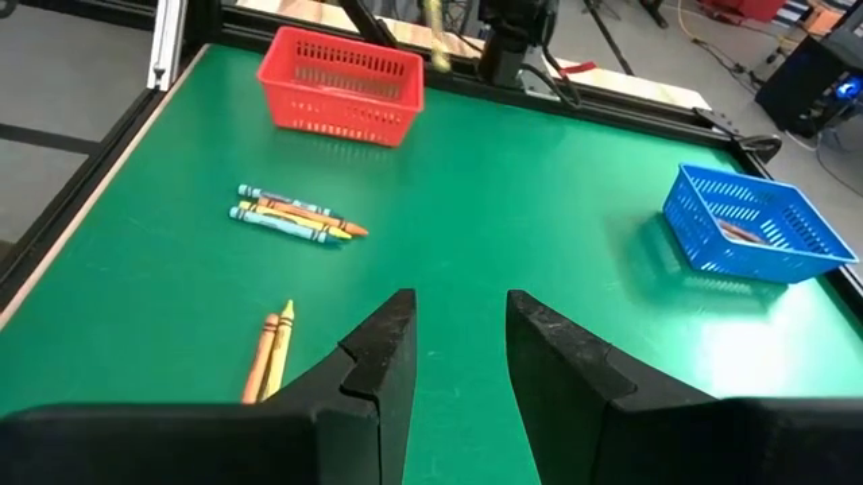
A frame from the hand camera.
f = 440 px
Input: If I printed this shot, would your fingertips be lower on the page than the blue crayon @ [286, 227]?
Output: Yes.
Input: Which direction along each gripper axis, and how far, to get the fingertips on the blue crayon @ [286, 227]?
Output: 12.3 centimetres to the left, 5.8 centimetres down, 23.3 centimetres forward.
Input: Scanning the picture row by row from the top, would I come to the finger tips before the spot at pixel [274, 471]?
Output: Yes.
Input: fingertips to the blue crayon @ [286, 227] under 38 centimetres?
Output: Yes.
